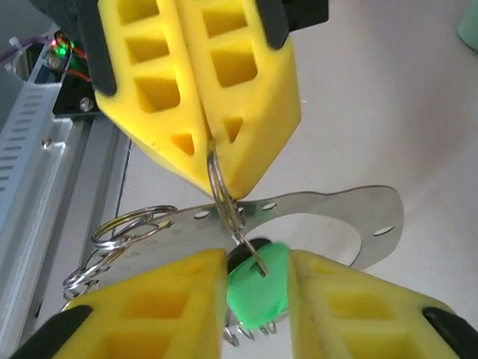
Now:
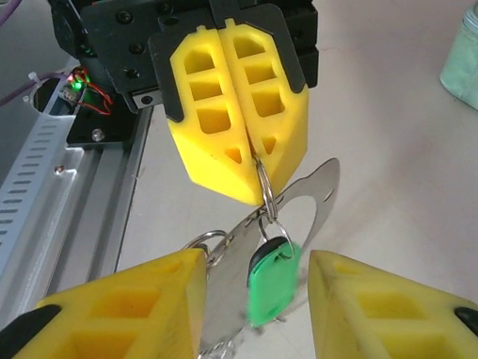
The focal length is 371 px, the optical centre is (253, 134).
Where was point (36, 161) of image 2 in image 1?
[22, 135]
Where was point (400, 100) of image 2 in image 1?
[413, 56]
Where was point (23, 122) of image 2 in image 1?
[6, 92]
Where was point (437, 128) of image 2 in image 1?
[454, 87]
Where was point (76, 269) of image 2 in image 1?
[69, 249]
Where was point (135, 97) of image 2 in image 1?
moved
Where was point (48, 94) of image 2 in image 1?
[32, 62]
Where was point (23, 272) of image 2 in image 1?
[14, 254]
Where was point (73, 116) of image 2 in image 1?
[59, 84]
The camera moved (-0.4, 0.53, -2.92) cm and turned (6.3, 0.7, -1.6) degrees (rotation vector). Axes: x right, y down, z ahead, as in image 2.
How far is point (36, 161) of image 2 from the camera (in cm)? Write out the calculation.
In image 1: (22, 135)
Lens distortion: small
Without the rotation = (22, 135) rotated by (-6.3, -0.7, 1.6) degrees = (14, 170)
Shift in x = 14 − 36 = -22 px
Pixels from centre = 14 − 253 = -239 px
Depth = (focal length × move right − pixels from centre × move ahead) / shift = (371 × (-0.4) − (-239) × (-2.92)) / (-22) = (-148.4 − 697.88) / (-22) = -846.28 / (-22) = 38.5 cm
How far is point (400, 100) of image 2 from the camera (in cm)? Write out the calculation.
In image 1: (413, 56)
Lens distortion: small
Without the rotation = (413, 56) rotated by (-6.3, -0.7, 1.6) degrees = (407, 102)
Shift in x = 407 − 400 = 7 px, too small to triangulate
Depth by eye ≈ 42.7 cm
